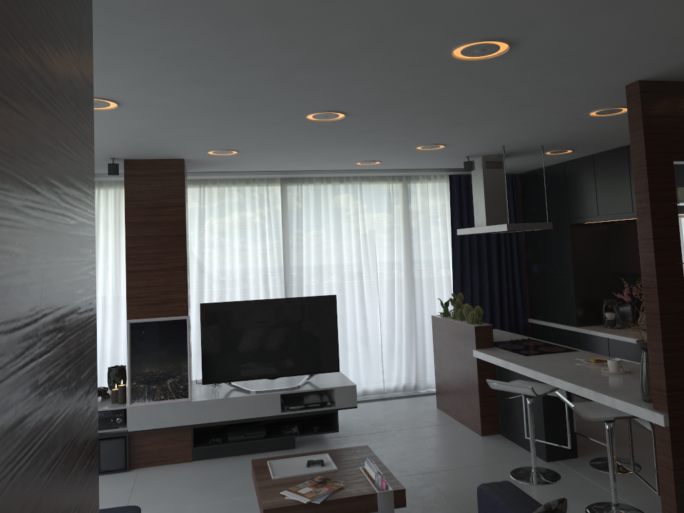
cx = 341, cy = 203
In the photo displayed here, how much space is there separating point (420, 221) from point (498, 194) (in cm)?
155

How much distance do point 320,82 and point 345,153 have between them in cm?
227

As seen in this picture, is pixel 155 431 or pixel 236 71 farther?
pixel 155 431

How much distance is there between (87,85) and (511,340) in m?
5.31

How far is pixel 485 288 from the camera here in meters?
7.17

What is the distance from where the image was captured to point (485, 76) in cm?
303

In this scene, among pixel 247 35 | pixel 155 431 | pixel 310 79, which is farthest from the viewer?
pixel 155 431

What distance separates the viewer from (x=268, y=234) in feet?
22.1

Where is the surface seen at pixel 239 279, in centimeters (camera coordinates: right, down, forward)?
(-116, 85, 665)

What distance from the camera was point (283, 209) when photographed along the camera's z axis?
6.77 metres

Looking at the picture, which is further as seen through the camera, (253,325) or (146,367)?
(253,325)

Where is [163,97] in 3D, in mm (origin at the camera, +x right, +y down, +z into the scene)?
(-950, -567, 3137)

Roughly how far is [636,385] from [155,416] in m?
3.61

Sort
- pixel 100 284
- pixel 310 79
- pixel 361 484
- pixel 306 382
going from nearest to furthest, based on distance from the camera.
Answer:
pixel 310 79
pixel 361 484
pixel 306 382
pixel 100 284

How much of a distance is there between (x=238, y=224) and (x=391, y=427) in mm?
2734

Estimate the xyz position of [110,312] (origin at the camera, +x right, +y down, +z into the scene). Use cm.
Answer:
(-248, 116, 631)

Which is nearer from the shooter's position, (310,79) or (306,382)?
(310,79)

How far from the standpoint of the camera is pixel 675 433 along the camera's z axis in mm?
3093

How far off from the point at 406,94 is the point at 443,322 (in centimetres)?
330

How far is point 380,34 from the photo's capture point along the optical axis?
2.37 metres

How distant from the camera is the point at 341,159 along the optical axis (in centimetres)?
556

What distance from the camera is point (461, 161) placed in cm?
611

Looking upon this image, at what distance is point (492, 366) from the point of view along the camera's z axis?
5.30 m
